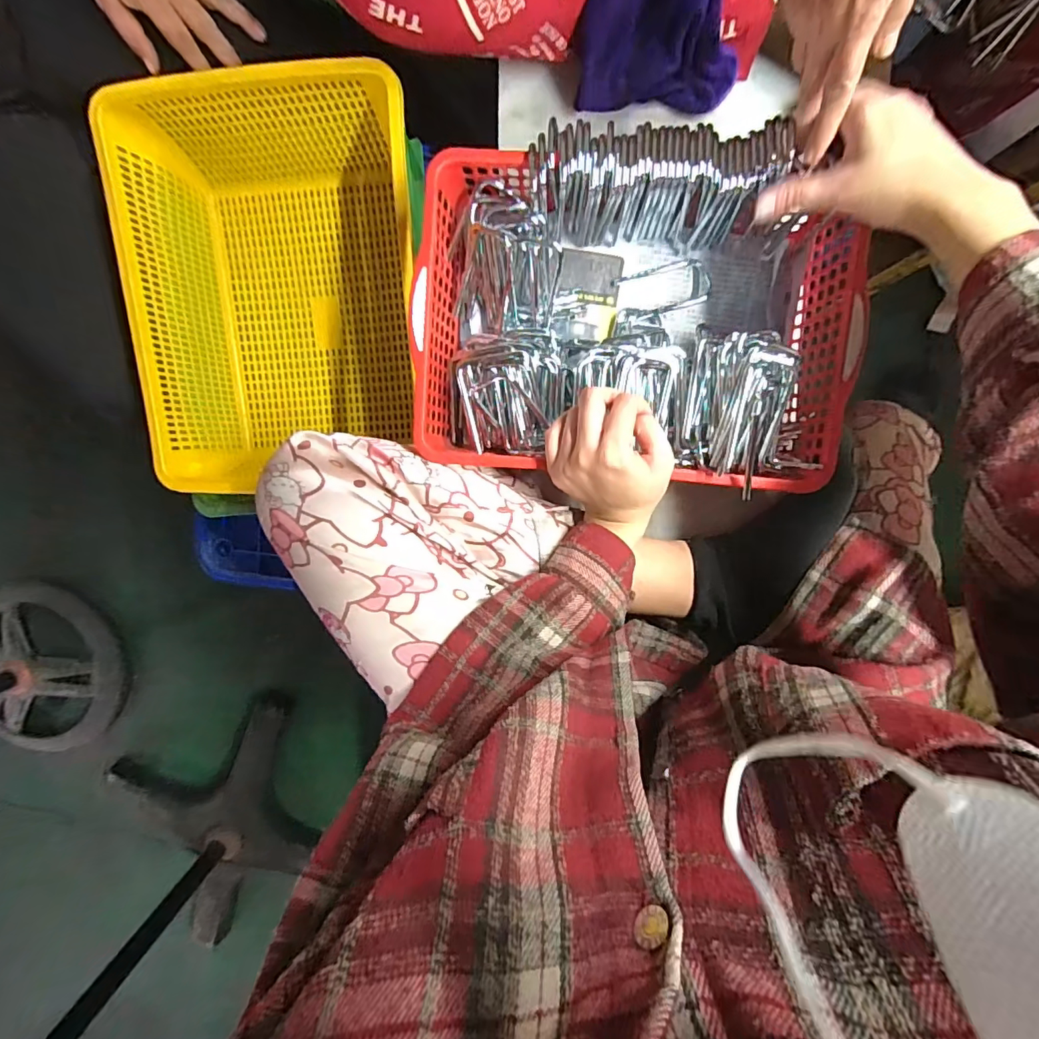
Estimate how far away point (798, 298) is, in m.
0.398
